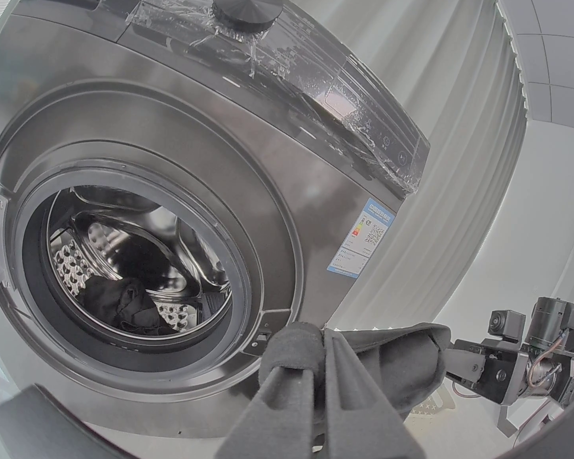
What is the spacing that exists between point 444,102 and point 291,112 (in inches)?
40.78

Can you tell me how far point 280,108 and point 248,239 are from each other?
0.136 metres

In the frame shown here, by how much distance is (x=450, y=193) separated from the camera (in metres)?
0.980

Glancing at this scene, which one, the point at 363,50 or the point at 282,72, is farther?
the point at 363,50

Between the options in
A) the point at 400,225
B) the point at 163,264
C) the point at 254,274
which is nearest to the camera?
the point at 254,274

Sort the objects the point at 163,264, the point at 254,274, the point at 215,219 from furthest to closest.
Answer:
the point at 163,264 → the point at 254,274 → the point at 215,219

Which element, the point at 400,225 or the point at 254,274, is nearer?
the point at 254,274

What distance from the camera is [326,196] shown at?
0.220m

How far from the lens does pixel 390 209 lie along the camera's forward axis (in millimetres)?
263

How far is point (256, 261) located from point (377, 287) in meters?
1.038

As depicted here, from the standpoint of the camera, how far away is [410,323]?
153.6 cm

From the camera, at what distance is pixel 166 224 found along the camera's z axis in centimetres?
45.4

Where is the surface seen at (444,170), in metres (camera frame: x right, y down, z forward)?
(0.834, -0.318, 0.880)

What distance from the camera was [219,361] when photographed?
284mm

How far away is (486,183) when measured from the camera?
1133 millimetres

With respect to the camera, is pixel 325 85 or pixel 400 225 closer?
pixel 325 85

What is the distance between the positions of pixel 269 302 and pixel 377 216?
18.5cm

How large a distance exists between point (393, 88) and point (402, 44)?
0.253 metres

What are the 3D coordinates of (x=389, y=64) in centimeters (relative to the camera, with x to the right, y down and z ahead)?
(39.9, -68.0, 62.6)

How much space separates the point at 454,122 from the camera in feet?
2.523

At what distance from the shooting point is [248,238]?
224 mm

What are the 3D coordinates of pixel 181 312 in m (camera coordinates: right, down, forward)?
(-0.300, 0.230, 0.530)

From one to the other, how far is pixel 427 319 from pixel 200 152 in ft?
7.759
